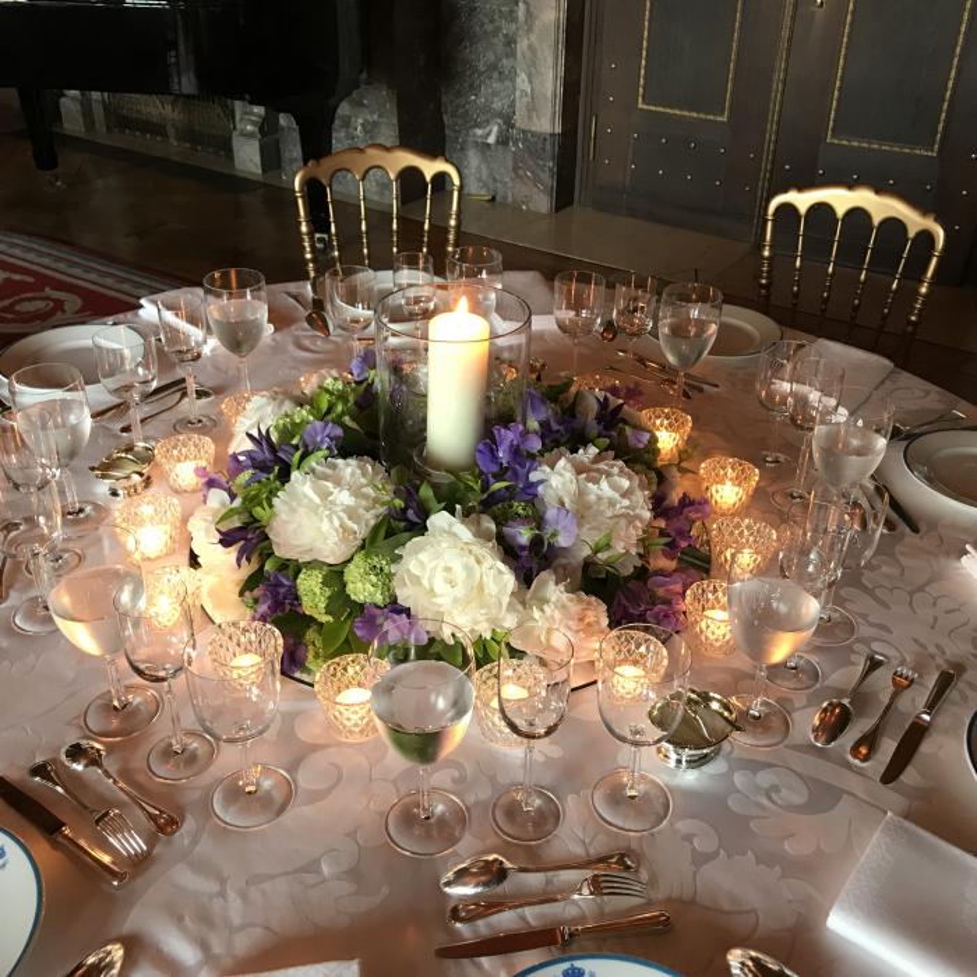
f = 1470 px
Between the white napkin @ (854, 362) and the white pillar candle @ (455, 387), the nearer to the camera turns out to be the white pillar candle.
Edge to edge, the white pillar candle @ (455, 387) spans 0.2 feet.
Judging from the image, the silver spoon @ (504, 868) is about 0.5 feet long.
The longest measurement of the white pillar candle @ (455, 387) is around 0.6 feet.
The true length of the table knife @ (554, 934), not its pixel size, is 0.6 feet.
